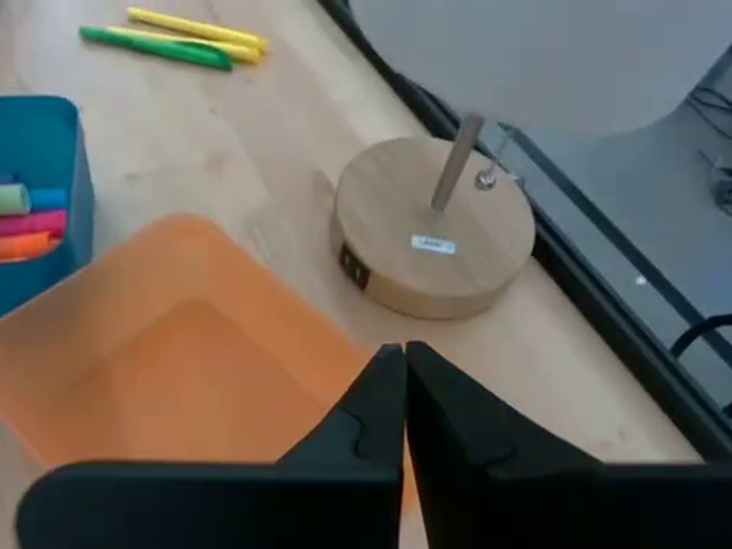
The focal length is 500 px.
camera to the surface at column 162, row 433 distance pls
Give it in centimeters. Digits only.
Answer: 25.9
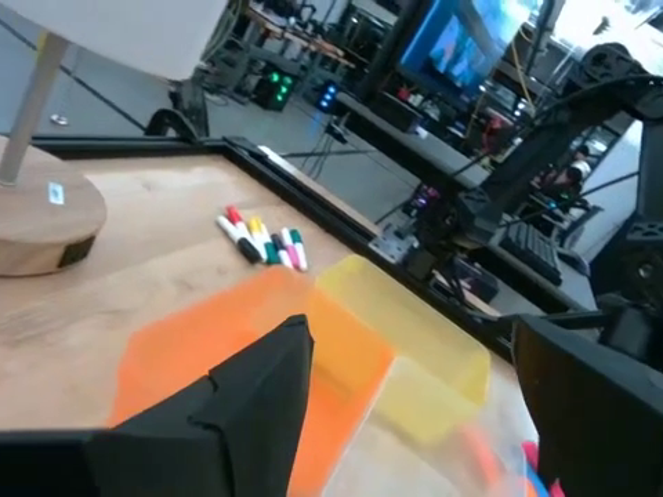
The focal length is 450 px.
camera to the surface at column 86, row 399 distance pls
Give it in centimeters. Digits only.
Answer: 27.8
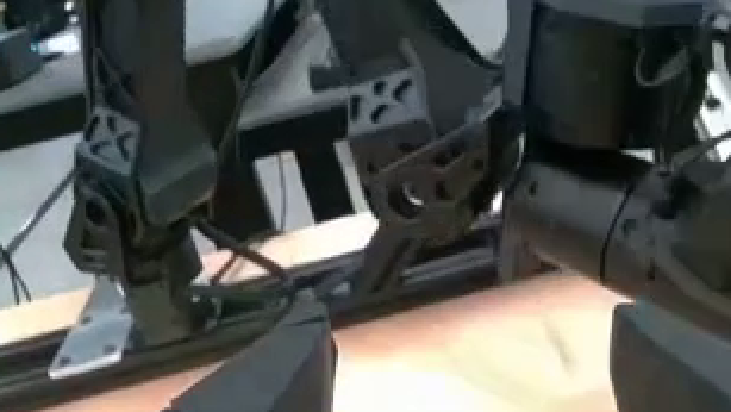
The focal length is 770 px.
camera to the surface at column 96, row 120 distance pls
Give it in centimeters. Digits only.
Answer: 46.0
